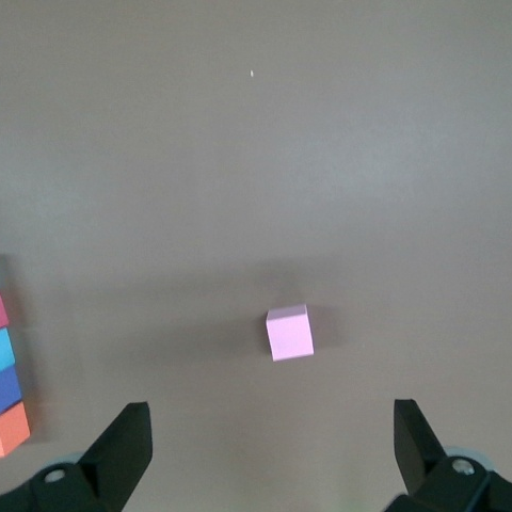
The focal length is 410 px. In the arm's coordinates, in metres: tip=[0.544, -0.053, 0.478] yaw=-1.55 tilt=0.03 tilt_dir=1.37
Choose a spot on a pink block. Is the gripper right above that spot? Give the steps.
Pink block: pixel (289, 331)
Where the gripper would land: (300, 262)
Error right in the image ≈ -0.016 m
Error up in the image ≈ -0.092 m
Image right, in the arm's axes = (cos(yaw), sin(yaw)) = (cos(-1.55), sin(-1.55)) = (0.021, -1.000)
Image up, in the arm's axes = (-sin(yaw), cos(yaw)) = (1.000, 0.021)
Move = error right × image right + error up × image up = -0.016 × (0.021, -1.000) + (-0.092) × (1.000, 0.021) = (-0.092, 0.014) m
Target = tip + move = (0.544, -0.053) + (-0.092, 0.014) = (0.452, -0.039) m
Distance to move = √((-0.092)² + 0.014²) = 0.093 m
Lined up (within 0.02 m)? 0.093 ≥ 0.02, so no
